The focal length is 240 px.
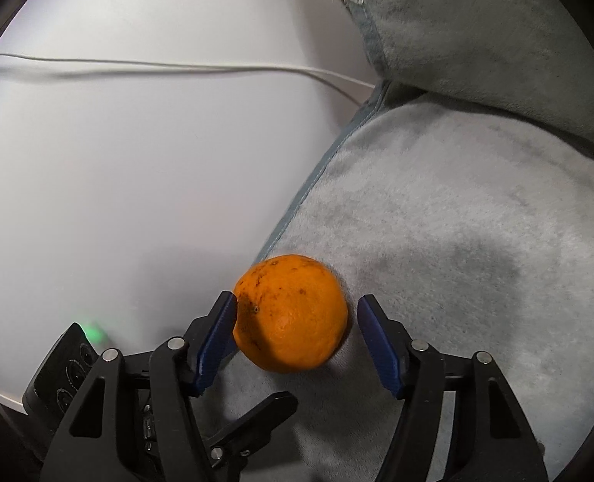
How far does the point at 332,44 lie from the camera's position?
144 millimetres

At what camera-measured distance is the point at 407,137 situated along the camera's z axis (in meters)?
0.145

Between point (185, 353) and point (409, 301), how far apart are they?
11.1 centimetres

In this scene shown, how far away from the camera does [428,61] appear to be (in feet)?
0.313

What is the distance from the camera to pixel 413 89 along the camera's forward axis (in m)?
0.139

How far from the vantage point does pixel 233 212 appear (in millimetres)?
181

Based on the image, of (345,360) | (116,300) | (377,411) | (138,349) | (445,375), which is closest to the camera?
(445,375)

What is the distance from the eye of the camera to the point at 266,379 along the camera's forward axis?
151mm

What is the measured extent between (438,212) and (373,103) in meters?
0.111

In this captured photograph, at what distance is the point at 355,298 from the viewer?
0.138 meters

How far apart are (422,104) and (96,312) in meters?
0.310

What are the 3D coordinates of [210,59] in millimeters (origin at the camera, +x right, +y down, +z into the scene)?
(-55, -114, 110)

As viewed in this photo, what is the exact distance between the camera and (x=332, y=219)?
166mm

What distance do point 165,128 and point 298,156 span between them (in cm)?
10.8

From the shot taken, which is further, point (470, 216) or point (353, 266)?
point (353, 266)

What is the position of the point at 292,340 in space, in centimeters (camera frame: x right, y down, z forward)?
(-0.2, 4.7, 10.5)

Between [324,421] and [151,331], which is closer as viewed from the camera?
[324,421]

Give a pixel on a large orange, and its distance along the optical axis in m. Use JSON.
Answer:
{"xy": [293, 313], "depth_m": 0.109}

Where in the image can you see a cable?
(177,67)
